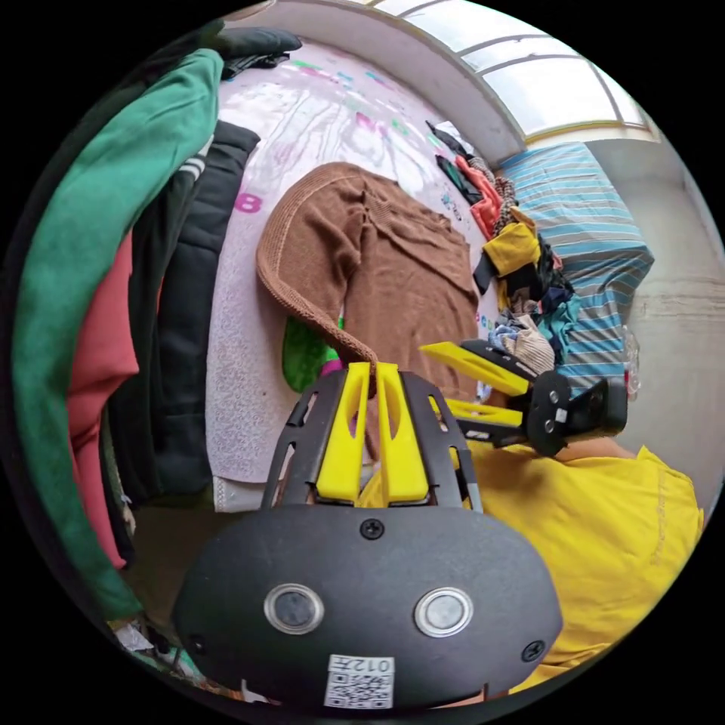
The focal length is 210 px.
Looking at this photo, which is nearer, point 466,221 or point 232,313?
point 232,313

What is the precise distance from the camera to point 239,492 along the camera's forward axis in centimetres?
23.5

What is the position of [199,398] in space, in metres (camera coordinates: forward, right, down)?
(0.207, -0.198, 0.034)

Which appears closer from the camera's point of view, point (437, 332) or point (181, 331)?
point (181, 331)

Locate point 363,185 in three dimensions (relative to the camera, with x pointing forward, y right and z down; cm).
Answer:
(35.5, -0.4, -39.5)

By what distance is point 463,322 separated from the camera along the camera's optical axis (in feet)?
1.789

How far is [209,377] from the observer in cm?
21.8

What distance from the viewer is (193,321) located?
0.639ft

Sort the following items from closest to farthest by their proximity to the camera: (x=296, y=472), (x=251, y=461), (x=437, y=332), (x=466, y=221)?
1. (x=296, y=472)
2. (x=251, y=461)
3. (x=437, y=332)
4. (x=466, y=221)

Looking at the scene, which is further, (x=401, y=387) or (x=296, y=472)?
(x=401, y=387)

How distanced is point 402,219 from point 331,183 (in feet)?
0.581

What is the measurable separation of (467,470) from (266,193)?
0.412 metres

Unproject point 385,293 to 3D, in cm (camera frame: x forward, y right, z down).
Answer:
(37.8, 3.7, -14.1)

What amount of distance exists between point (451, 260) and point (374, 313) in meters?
0.349

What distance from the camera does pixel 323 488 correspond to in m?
0.062

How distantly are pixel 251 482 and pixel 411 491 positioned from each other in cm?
27.1

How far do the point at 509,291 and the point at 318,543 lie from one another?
1.092 m

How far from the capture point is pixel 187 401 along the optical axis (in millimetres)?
192

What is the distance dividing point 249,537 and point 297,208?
0.369m

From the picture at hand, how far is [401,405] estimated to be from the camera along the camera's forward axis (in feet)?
0.307

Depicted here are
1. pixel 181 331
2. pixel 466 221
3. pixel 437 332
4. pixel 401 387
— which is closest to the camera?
pixel 401 387

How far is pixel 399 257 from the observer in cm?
40.3

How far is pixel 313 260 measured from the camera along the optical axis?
287 mm
